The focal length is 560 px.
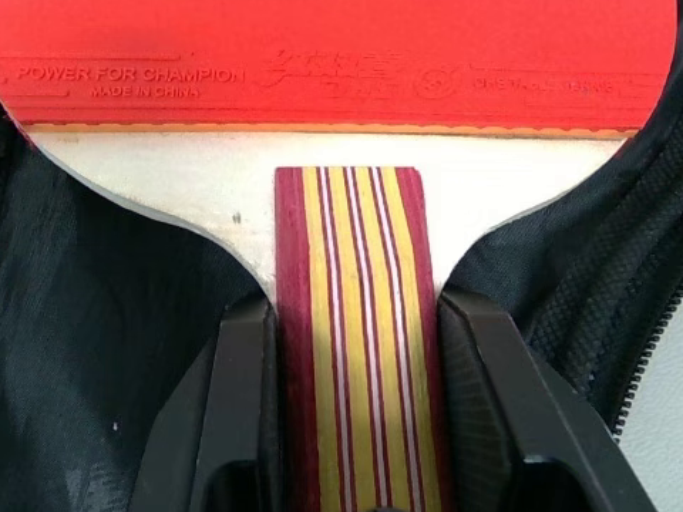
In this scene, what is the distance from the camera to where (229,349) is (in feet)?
0.233

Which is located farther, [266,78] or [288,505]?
[266,78]

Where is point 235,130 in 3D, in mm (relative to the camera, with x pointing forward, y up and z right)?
(97, 22, -19)

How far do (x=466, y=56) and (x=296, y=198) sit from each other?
0.143 feet

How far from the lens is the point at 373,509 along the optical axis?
0.239 feet

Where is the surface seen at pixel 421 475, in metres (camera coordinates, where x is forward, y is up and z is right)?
(0.075, -0.030, 0.011)

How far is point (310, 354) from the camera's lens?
8.0 cm

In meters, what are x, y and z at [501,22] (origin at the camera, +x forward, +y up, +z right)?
(0.107, 0.044, 0.030)

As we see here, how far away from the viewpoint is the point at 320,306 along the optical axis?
0.274 ft

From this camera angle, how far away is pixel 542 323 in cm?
11.3

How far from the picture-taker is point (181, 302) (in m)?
0.103

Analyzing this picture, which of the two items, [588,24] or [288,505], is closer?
[288,505]

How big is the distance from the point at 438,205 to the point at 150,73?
0.055 m

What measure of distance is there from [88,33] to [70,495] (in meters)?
0.081

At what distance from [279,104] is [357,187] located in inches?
0.84

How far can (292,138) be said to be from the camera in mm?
99

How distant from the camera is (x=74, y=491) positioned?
0.092 meters

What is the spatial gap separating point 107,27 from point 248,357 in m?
0.065

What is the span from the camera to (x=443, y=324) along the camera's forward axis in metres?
0.086

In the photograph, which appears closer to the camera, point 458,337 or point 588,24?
point 458,337

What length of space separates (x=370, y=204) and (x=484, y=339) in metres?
0.030
